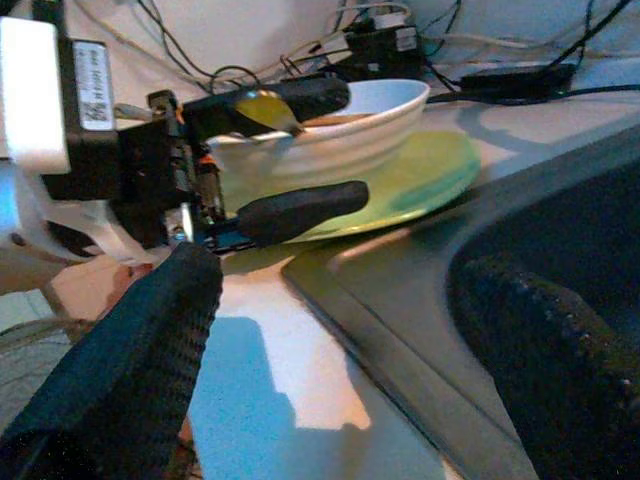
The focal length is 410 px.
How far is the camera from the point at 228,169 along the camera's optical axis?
0.746 feet

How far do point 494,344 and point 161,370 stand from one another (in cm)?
6.7

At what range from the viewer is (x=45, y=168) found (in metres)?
0.113

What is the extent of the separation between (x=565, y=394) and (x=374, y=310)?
0.123 meters

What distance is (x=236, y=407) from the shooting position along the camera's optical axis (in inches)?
6.02

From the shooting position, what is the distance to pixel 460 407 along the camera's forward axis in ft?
0.426

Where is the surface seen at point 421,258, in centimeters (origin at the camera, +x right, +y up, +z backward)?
(5.8, -1.3, -22.2)

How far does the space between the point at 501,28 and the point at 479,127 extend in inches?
8.96

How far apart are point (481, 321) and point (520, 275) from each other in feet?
0.053

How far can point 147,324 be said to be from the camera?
0.065 meters

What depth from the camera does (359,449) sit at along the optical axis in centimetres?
12.8

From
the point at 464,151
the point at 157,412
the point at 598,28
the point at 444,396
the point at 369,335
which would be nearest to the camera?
the point at 157,412

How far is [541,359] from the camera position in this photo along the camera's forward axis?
70 mm

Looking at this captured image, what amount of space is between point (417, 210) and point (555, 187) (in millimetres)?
128

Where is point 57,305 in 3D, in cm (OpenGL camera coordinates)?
(-55.1, -15.1, -85.8)

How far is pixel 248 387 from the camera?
0.161 m

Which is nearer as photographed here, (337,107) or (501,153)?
(337,107)

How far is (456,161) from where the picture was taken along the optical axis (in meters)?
0.301

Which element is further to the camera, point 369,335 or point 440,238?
point 440,238

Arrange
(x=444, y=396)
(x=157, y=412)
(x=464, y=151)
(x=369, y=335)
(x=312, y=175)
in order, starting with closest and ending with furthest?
1. (x=157, y=412)
2. (x=444, y=396)
3. (x=369, y=335)
4. (x=312, y=175)
5. (x=464, y=151)

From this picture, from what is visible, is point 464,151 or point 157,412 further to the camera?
point 464,151

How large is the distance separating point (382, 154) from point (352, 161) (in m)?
0.020

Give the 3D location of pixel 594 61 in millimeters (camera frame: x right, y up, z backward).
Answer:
(328, 204, -468)
